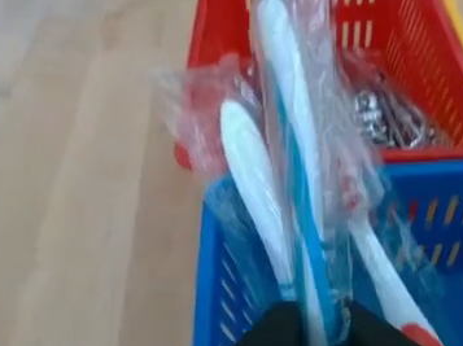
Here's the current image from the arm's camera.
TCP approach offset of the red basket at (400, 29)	15.8 centimeters
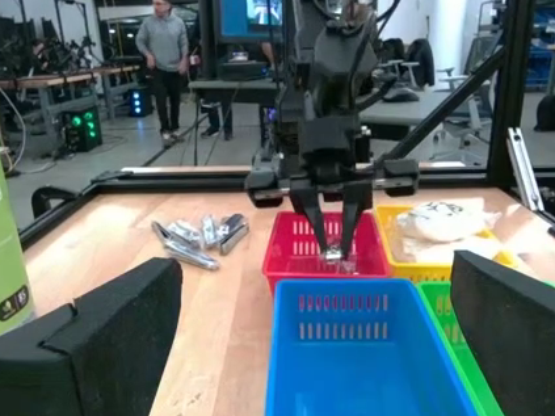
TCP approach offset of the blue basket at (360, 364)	18.3 centimeters
